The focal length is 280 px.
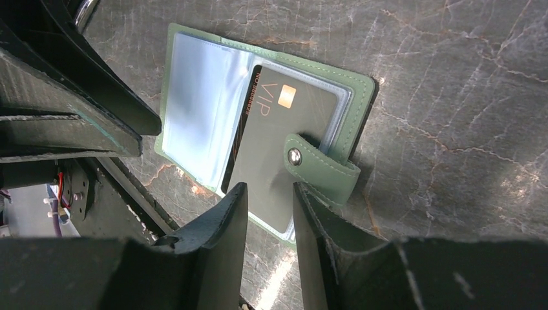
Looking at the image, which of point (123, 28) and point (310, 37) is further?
point (123, 28)

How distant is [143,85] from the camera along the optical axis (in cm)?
24.7

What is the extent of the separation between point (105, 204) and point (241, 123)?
23.8 centimetres

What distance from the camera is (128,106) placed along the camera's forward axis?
0.604 ft

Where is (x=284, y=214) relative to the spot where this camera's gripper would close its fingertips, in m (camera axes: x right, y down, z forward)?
(0.008, 0.016, 0.011)

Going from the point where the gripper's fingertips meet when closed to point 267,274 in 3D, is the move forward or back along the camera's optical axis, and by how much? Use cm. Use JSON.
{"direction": "forward", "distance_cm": 3.4}

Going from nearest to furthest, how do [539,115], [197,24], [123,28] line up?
[539,115] → [197,24] → [123,28]

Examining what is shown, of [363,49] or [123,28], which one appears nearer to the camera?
[363,49]

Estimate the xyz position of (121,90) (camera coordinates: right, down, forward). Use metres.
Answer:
(-0.098, -0.042, 0.180)

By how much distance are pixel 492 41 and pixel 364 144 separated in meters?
0.062

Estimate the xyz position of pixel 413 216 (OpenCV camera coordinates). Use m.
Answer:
(0.065, 0.028, 0.127)

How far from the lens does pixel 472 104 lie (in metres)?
0.110

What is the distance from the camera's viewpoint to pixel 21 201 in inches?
21.13

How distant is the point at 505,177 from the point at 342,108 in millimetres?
70

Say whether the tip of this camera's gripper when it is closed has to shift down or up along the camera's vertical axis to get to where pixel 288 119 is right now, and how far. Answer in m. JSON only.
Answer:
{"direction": "up", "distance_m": 0.037}

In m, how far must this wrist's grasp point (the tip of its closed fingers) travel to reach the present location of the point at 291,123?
0.037

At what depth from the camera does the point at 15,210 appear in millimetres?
563

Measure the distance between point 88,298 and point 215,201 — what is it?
0.180 metres

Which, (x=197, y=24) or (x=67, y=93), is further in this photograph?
(x=197, y=24)

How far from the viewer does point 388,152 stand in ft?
0.428

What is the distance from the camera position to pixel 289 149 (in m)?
0.148

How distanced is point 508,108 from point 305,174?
0.283ft

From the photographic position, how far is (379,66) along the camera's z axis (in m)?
0.129

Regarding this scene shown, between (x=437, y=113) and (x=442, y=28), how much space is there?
0.034 m

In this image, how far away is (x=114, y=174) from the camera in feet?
1.023

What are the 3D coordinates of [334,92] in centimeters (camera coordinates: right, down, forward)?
(3.0, -3.1, 13.5)

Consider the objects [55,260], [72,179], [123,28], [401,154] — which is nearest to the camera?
[55,260]
